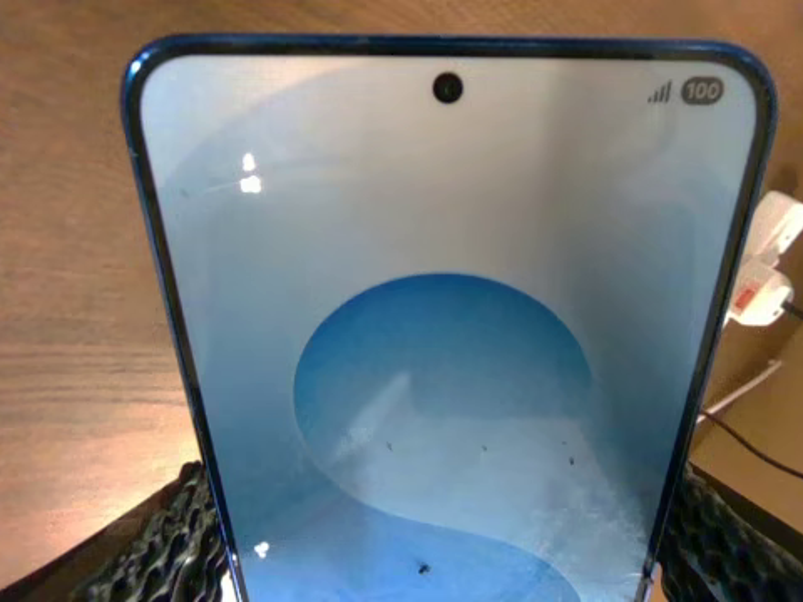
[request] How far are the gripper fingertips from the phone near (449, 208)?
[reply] The gap is 5.4 centimeters.
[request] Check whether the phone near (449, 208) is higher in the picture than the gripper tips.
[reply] Yes.
